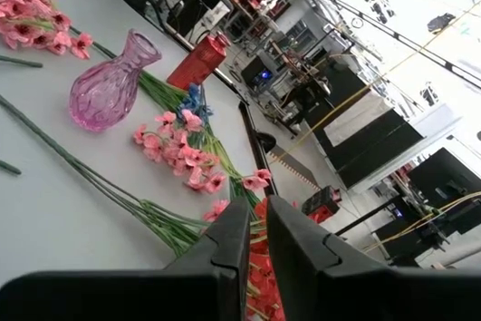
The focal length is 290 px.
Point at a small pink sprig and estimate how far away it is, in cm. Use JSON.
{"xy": [24, 18], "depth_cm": 29.1}
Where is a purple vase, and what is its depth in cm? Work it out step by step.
Position in the image: (103, 91)
Opposite edges: (75, 120), (155, 47)
Apparent size = √((155 − 75)² + (120 − 47)²) = 108 px
Real size ≈ 11.0 cm
Depth = focal length × real size ÷ apparent size = 290 × 11.0 ÷ 108 = 29.5 cm
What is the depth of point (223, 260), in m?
0.061
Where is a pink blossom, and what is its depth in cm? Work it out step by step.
Position in the image: (81, 43)
Opposite edges: (78, 57), (83, 34)
Apparent size = √((83 − 78)² + (57 − 34)²) = 24 px
Real size ≈ 3.2 cm
Depth = focal length × real size ÷ apparent size = 290 × 3.2 ÷ 24 = 38.7 cm
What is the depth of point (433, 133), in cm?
412.3
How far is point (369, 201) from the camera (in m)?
4.990
